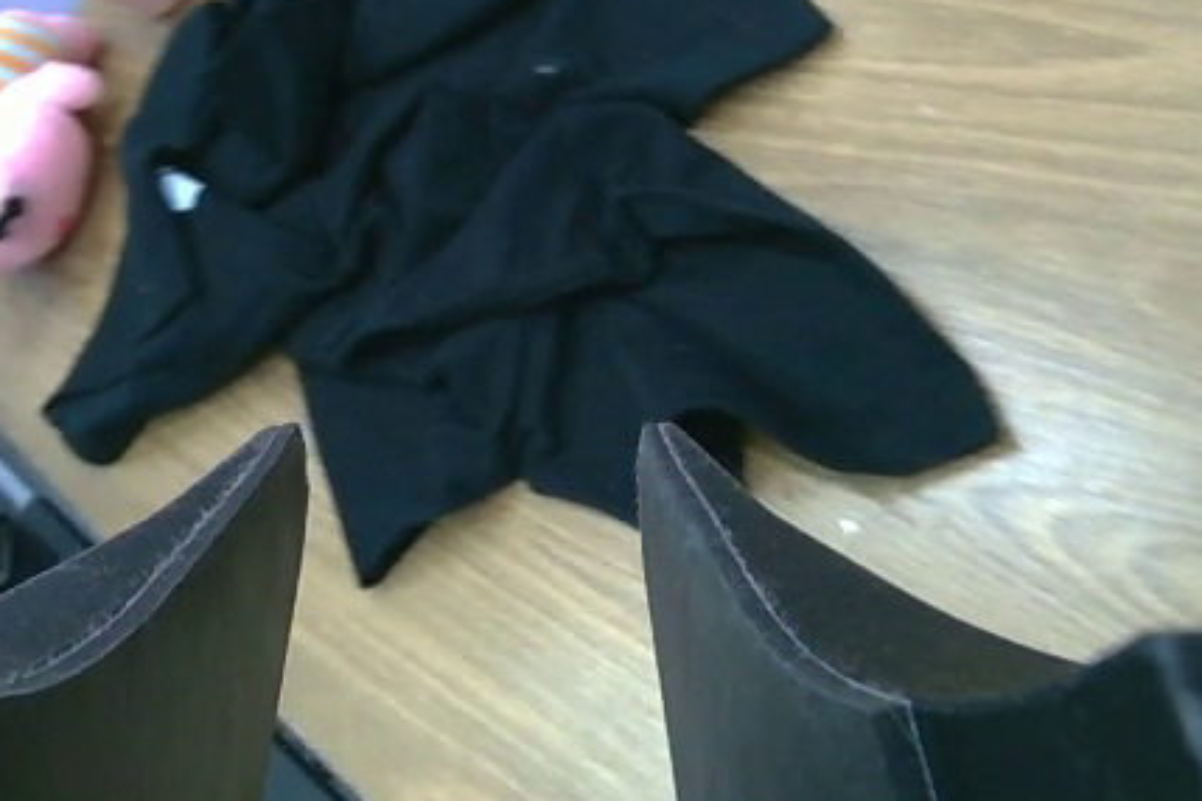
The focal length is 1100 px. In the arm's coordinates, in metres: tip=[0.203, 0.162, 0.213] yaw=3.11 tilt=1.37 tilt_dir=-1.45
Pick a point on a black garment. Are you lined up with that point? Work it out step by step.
Black garment: pixel (460, 205)
Where the gripper would land if lowered straight down: (943, 634)
Gap right in the picture ~ -0.140 m
Gap up in the picture ~ 0.168 m
Picture right, in the arm's axes = (cos(yaw), sin(yaw)) = (cos(3.11), sin(3.11)) = (-1.000, 0.032)
Picture up, in the arm's axes = (-sin(yaw), cos(yaw)) = (-0.032, -1.000)
Move = gap right * picture right + gap up * picture up = -0.140 * (-1.000, 0.032) + 0.168 * (-0.032, -1.000) = (0.135, -0.172) m
Goal = tip + move = (0.203, 0.162) + (0.135, -0.172) = (0.338, -0.010) m
Distance to move = sqrt(0.135**2 + (-0.172)**2) = 0.219 m
Lined up (within 0.02 m)? 0.219 >= 0.02, so no
